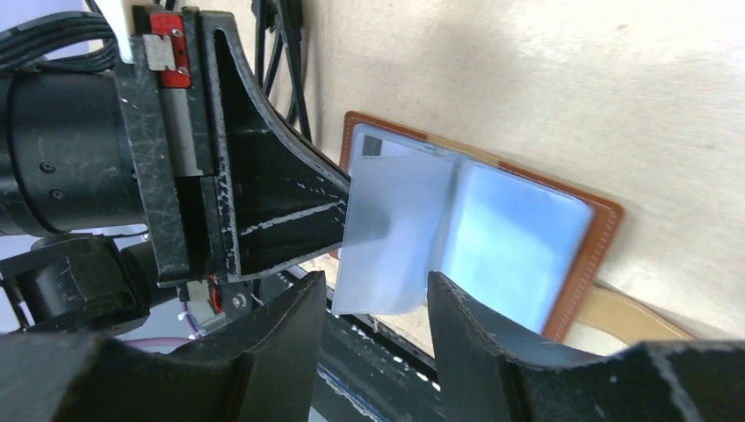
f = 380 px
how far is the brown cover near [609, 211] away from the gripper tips 10.5 cm.
